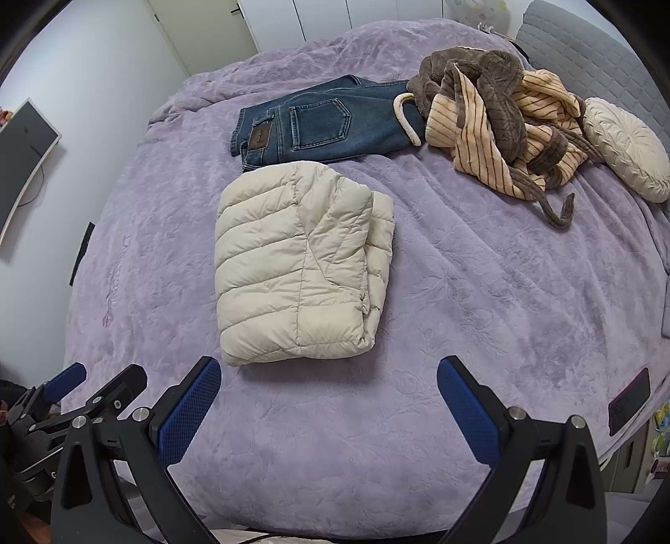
Q: Determine whether the point at (492, 170) or the point at (519, 356) is closer to the camera.
A: That's the point at (519, 356).
Q: the depth at the point at (392, 116)?
A: It's 0.456 m away.
Q: What's farther from the viewpoint: the point at (315, 326) or the point at (523, 308)?
A: That would be the point at (523, 308).
Q: Next, the distance between the point at (523, 308) and the point at (392, 116).
A: It comes to 0.458 m.
Q: I'm checking: the point at (362, 360) further than 0.2 m from the camera? Reply YES or NO.
A: YES.
Q: Would the point at (509, 397) be more than 0.7 m from the camera in this shot? Reply YES or NO.
A: NO.
Q: How long would a straight line from the point at (519, 356) to the point at (315, 326) be?
A: ~0.315 m
Q: Kindly provide the distance between the point at (492, 170) and the point at (509, 397).
A: Close to 0.403 m.
